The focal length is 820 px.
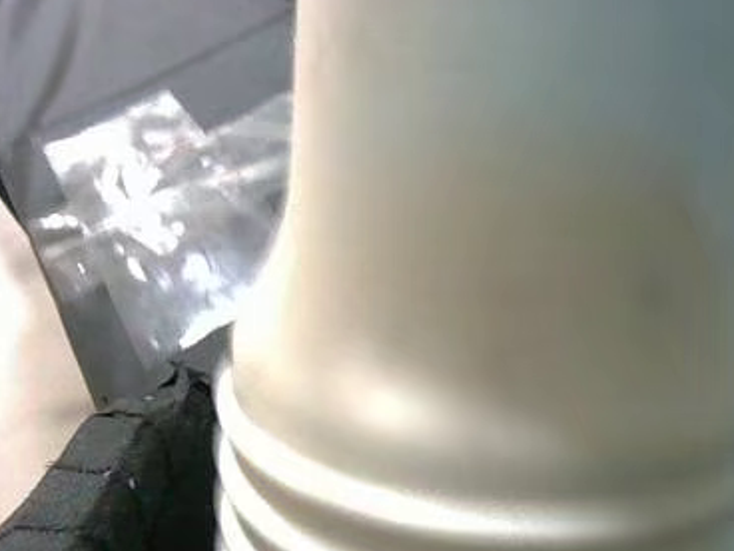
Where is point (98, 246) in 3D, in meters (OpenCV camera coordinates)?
(-0.080, -0.008, 0.250)

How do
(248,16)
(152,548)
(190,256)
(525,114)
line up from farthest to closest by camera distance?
(248,16) > (190,256) > (152,548) > (525,114)

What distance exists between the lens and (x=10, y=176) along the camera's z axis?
30.0 cm

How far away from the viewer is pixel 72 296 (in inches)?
9.29

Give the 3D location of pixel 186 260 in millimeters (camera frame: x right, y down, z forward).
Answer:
(-50, -4, 232)

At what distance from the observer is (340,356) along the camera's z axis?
0.203 feet

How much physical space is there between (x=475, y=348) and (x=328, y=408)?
0.012m

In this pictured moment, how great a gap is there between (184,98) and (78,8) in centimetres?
13.9

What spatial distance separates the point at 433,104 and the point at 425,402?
2.1cm

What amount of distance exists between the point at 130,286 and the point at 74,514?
6.58 inches

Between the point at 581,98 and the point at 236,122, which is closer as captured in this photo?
the point at 581,98

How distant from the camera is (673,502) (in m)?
0.058

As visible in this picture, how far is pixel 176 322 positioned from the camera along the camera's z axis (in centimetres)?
21.4

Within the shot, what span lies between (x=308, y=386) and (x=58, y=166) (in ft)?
0.845

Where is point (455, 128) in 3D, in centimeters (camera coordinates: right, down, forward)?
(0.6, -1.0, 5.7)

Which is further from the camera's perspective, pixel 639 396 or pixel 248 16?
pixel 248 16

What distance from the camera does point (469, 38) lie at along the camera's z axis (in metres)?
0.056

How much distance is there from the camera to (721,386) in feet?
0.205

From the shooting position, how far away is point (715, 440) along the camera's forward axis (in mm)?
61

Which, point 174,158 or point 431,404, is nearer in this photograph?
point 431,404

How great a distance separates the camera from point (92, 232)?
25.6 cm

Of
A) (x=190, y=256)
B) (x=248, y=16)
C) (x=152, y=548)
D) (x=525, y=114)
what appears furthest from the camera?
(x=248, y=16)

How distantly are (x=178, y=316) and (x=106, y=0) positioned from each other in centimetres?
24.9
